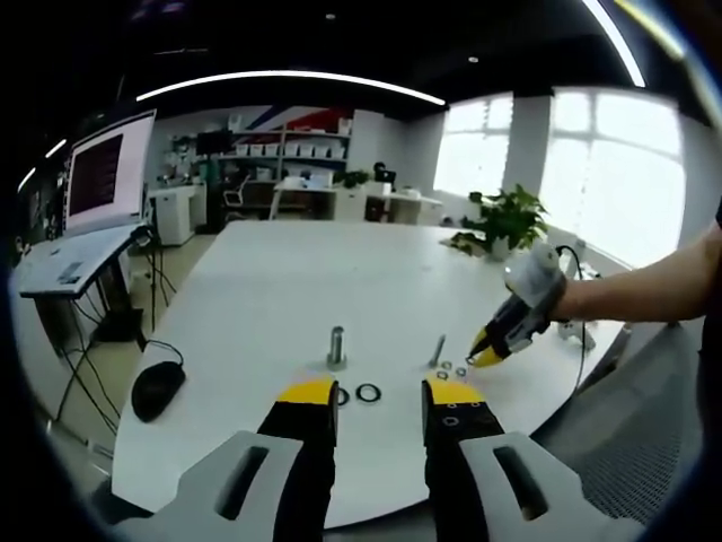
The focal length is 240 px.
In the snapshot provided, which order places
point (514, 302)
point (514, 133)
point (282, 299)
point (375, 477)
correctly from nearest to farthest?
point (375, 477) → point (514, 302) → point (282, 299) → point (514, 133)

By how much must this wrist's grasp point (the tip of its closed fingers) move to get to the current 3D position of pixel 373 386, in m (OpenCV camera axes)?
(-0.002, 0.109, 0.192)

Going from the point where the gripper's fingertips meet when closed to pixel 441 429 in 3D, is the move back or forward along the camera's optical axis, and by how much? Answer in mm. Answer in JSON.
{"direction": "back", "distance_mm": 57}

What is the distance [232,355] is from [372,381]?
0.225 m

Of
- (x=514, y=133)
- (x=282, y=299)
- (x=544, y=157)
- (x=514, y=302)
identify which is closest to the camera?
(x=514, y=302)

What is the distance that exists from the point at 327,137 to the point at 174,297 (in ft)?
17.423

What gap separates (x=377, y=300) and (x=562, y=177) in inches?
106.21

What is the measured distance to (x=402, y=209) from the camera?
12.461ft

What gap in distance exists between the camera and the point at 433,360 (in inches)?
14.51

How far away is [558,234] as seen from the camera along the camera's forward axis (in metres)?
2.020

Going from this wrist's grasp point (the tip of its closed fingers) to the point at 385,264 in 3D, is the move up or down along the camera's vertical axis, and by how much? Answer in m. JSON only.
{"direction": "up", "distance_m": 0.083}

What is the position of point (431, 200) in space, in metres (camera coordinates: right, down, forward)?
(0.874, -1.193, 3.627)

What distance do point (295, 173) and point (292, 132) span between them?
951 mm

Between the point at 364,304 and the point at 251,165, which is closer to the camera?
the point at 364,304

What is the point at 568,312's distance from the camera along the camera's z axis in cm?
23.3

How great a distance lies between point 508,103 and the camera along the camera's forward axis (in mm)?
2386

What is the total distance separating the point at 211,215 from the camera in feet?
10.345

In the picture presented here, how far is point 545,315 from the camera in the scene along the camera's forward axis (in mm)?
248

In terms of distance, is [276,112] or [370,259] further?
[276,112]

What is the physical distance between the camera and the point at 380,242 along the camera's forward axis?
0.972 meters

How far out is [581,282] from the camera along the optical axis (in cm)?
23.2

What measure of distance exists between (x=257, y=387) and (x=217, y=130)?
19.104 feet

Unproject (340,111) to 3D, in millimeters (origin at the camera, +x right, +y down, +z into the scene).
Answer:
(-861, -3828, 4587)

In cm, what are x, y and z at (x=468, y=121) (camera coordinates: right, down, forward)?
(156.8, -262.1, 324.2)

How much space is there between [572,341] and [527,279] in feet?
1.424

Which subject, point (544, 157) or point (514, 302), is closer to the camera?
point (514, 302)

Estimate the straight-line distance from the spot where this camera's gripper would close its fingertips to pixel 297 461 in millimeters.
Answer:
78
